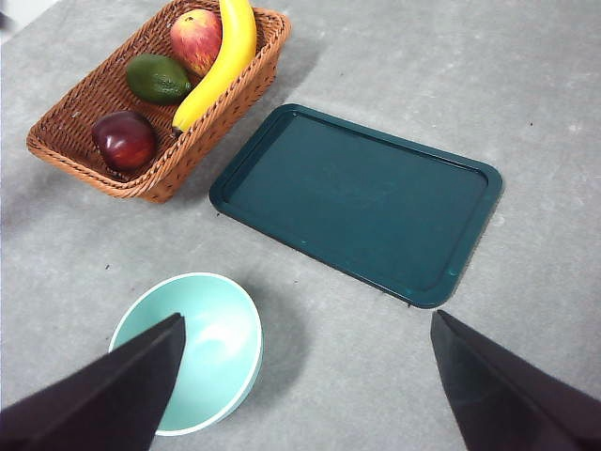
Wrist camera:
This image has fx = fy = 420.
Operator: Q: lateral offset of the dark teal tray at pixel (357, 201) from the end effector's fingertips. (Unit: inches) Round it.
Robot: 2 in to the right.
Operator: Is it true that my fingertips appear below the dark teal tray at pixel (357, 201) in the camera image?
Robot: Yes.
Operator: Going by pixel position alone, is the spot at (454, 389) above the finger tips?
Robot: No.
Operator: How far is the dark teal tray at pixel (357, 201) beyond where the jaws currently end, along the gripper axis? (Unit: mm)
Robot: About 298 mm.
